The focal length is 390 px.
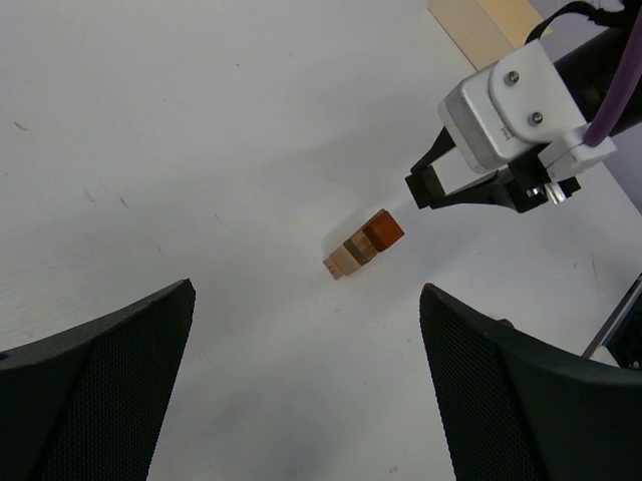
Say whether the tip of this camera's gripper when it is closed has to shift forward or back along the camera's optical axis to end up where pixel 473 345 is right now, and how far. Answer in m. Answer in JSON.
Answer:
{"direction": "back", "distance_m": 0.053}

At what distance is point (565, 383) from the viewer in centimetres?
6.1

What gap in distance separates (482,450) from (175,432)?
0.955 feet

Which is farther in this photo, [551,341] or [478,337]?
[551,341]

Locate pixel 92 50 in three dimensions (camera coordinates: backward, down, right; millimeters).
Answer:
(-405, -201, -237)

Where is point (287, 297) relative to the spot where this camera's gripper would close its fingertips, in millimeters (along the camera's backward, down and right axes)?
(-246, 37, -26)

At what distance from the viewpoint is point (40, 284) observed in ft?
1.028

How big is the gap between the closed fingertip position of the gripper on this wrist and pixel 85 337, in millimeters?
76

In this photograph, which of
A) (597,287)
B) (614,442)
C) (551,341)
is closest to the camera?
(614,442)

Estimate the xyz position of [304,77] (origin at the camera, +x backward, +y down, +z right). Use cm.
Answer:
(-51.3, -21.7, -2.0)

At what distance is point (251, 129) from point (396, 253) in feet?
0.732

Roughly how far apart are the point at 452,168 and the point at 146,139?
401 mm

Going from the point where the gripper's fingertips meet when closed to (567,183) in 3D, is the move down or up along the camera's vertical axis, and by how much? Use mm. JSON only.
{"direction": "up", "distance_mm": 50}

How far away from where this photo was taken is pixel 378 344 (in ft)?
1.368

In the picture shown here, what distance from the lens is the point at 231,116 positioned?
445mm

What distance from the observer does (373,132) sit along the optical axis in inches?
20.77

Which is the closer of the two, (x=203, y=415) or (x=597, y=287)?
(x=203, y=415)

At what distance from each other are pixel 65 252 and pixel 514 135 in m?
0.343

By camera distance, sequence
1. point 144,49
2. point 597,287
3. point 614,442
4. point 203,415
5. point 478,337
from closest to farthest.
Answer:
point 614,442 < point 478,337 < point 203,415 < point 144,49 < point 597,287

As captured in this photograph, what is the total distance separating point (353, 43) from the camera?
578 millimetres

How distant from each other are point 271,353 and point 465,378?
28.8 cm

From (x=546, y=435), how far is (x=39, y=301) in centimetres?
35.7

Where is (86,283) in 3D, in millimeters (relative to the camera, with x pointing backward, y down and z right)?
(-327, 34, -196)

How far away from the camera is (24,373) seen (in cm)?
6.6

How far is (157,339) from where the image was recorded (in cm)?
11.8

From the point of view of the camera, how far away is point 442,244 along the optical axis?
50.7 centimetres

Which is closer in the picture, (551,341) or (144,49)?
(144,49)
